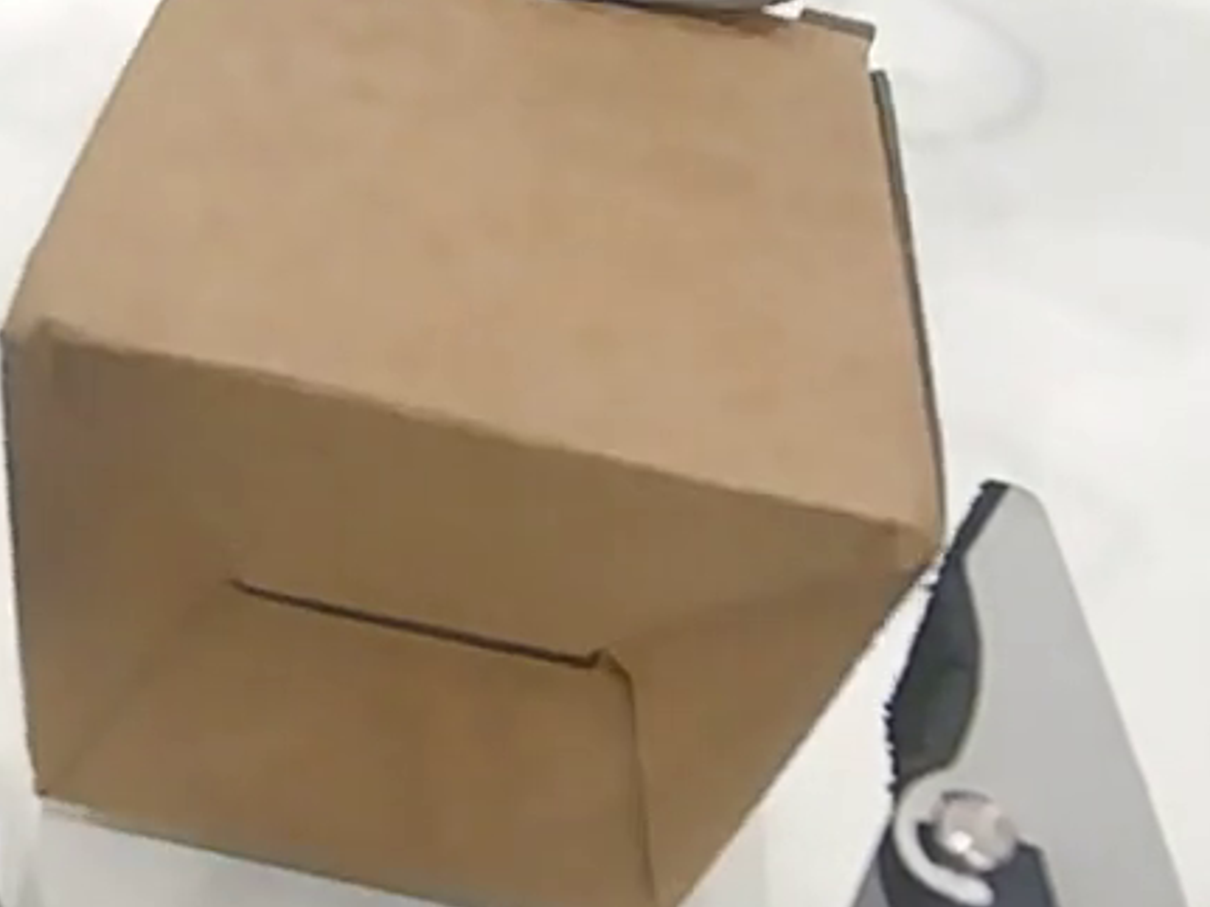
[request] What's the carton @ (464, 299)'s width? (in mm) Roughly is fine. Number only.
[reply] 78
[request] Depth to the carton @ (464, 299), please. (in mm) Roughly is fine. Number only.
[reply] 116
